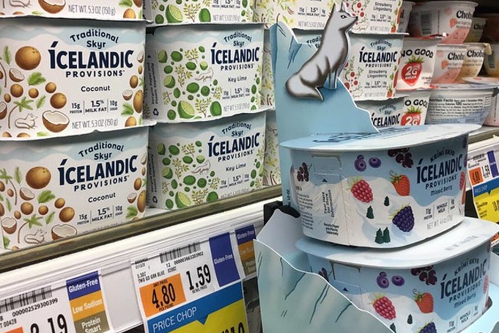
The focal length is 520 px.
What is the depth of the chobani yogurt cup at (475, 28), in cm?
68.1
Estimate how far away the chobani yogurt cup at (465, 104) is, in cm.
53.8
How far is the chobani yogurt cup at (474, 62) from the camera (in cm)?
63.1
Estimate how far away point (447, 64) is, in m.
0.57
